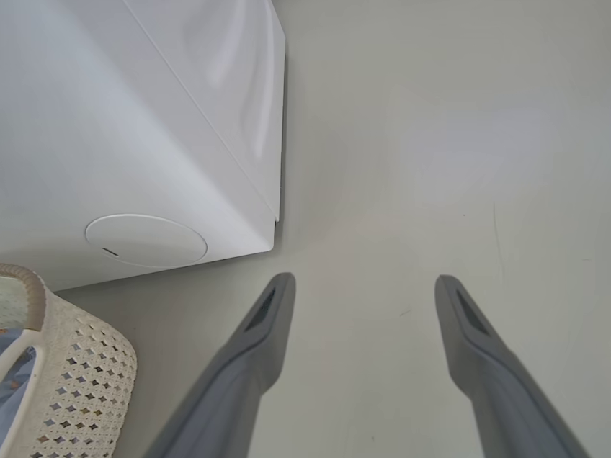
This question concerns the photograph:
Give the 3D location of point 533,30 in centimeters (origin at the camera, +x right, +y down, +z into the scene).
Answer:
(31.3, -27.5, 43.9)

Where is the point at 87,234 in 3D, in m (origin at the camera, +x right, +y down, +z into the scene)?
(-0.202, 0.005, 0.355)

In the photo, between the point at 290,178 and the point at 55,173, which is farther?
the point at 290,178

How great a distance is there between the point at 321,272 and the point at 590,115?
1.149ft

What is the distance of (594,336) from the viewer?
260 millimetres

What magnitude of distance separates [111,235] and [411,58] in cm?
44.1

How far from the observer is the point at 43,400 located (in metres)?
0.285

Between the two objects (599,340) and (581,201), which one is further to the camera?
(581,201)

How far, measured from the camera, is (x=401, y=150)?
42.0cm

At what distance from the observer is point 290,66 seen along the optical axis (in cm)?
57.5

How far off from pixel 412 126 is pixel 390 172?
0.074 meters

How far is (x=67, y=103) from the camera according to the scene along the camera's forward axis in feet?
0.738

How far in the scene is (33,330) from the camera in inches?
11.05

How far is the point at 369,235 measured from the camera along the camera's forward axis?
379mm

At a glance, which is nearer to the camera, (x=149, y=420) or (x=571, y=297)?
(x=571, y=297)

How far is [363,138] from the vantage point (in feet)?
1.475

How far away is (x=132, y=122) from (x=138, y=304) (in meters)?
0.273
